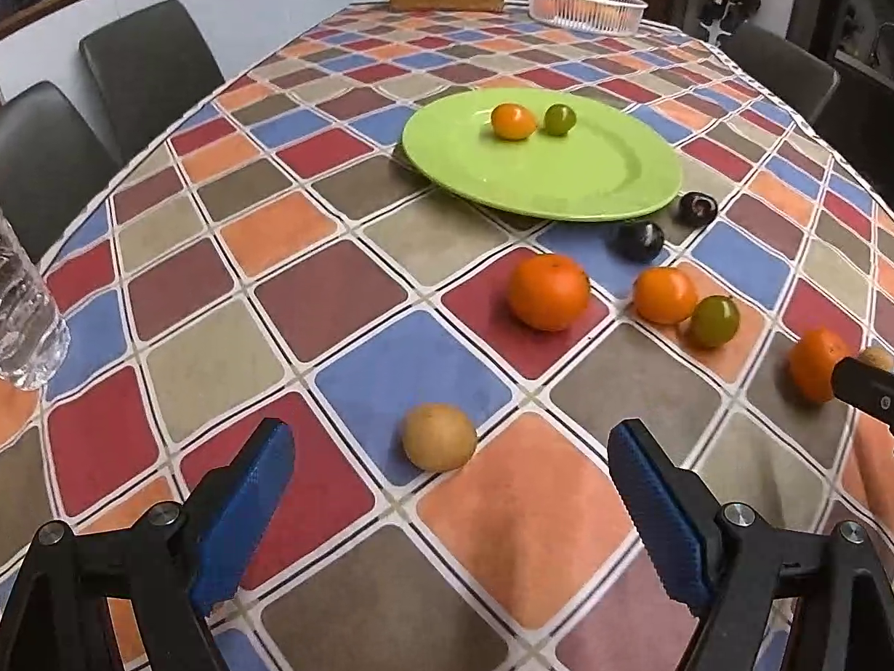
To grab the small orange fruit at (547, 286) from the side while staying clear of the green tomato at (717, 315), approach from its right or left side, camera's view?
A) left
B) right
A)
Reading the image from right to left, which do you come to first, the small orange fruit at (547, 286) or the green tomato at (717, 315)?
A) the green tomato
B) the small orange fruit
A)
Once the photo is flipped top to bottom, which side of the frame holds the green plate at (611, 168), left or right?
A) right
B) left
A)
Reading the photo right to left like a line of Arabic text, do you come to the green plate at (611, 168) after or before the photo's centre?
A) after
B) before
B)
